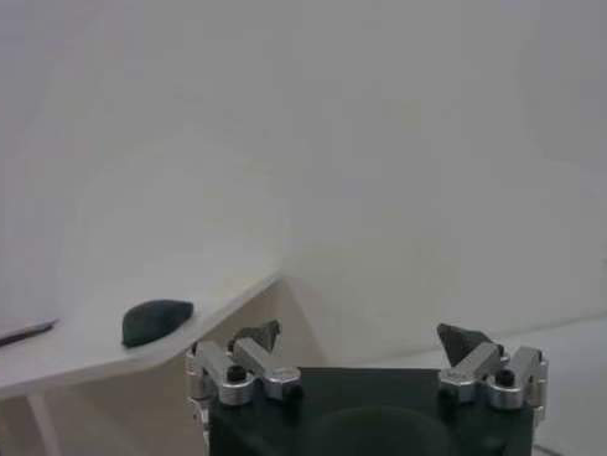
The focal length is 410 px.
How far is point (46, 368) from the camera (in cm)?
48.2
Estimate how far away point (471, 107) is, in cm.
62.8
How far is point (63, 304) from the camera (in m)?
0.836
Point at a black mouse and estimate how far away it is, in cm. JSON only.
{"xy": [152, 319], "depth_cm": 46.6}
